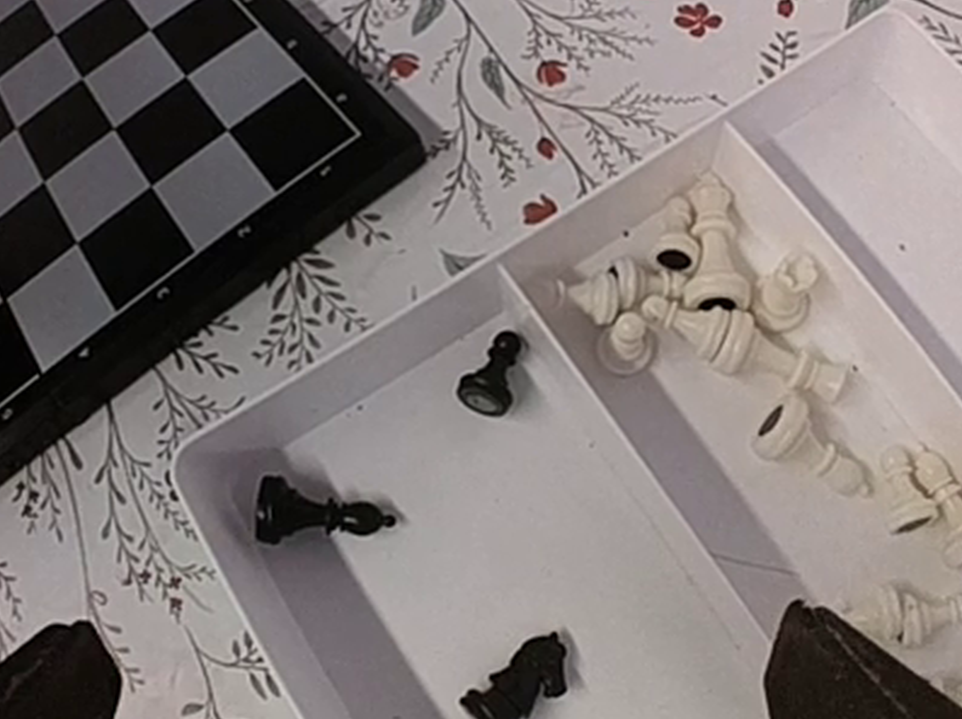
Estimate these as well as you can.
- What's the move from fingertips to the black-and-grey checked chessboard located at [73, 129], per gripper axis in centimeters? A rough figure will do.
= left 13, up 1, forward 21
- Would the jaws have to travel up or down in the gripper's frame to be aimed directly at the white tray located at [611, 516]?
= down
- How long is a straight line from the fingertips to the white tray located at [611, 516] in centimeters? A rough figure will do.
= 13
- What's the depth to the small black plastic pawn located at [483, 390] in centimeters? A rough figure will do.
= 22
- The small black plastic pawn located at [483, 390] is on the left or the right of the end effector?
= right
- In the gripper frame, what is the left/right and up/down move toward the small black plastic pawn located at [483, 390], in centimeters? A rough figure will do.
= right 1, down 4
